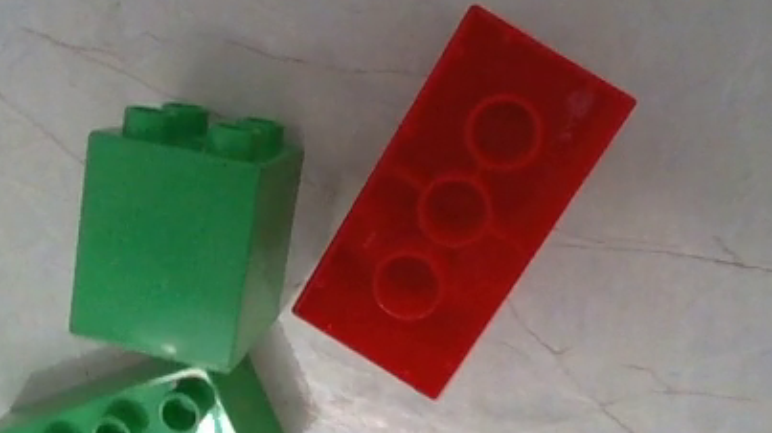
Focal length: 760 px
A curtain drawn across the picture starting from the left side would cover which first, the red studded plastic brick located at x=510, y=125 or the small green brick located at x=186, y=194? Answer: the small green brick
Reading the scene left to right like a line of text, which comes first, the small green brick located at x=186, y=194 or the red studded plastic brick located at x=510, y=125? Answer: the small green brick
